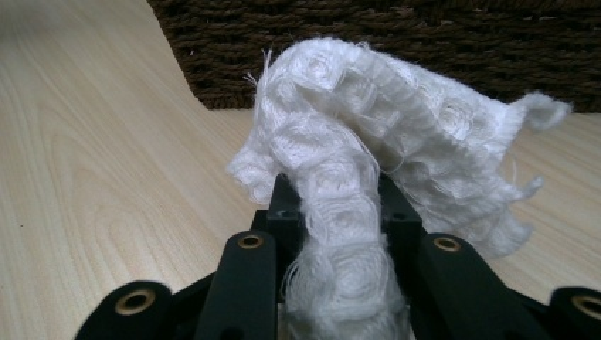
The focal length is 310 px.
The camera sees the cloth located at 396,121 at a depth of three inches.
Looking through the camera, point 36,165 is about seven inches away.
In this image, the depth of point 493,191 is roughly four inches.
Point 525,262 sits five inches from the camera.
